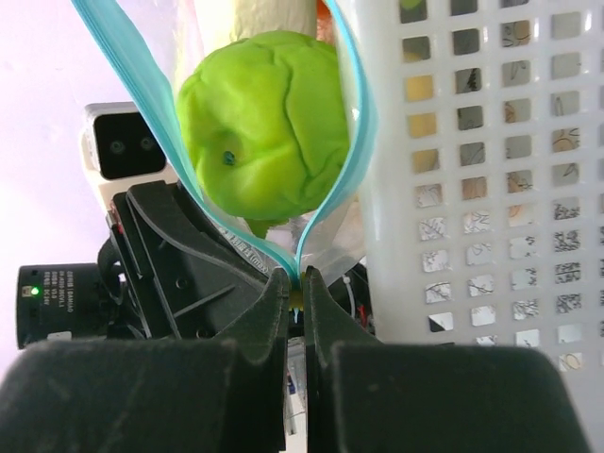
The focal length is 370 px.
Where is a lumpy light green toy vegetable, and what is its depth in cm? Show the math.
Location: (260, 104)
Endpoints: (241, 40), (297, 215)
Apparent size = √((297 - 241)² + (215 - 40)²) = 184 px
Physical size ≈ 6.5 cm
Distance = focal length × physical size / apparent size = 370 × 6.5 / 184 = 13.1 cm
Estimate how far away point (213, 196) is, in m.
0.14
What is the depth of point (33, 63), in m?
0.58
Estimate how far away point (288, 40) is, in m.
0.13
